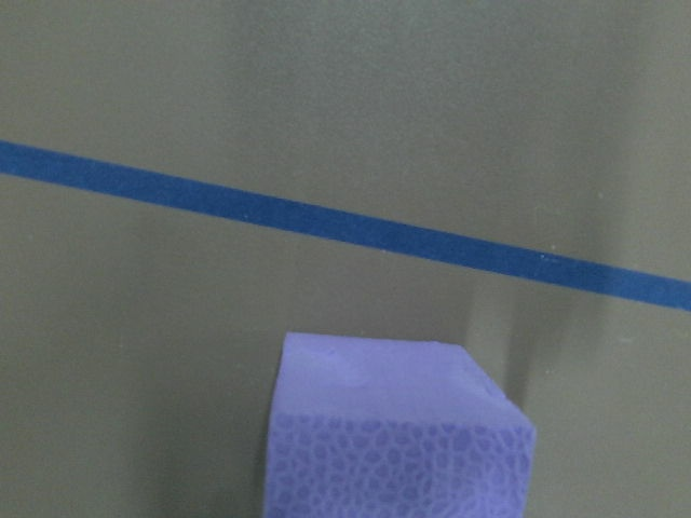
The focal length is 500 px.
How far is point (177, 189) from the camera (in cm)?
15.8
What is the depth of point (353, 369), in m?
0.14
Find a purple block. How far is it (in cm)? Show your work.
Location: (394, 428)
Edges: (270, 424), (534, 442)
Size in pixels = √((534 - 270)² + (442 - 424)²) = 265 px
Physical size ≈ 6.0 cm
Depth = focal length · physical size / size in pixels = 500 · 6.0 / 265 = 11.3 cm
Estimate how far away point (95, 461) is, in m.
0.17
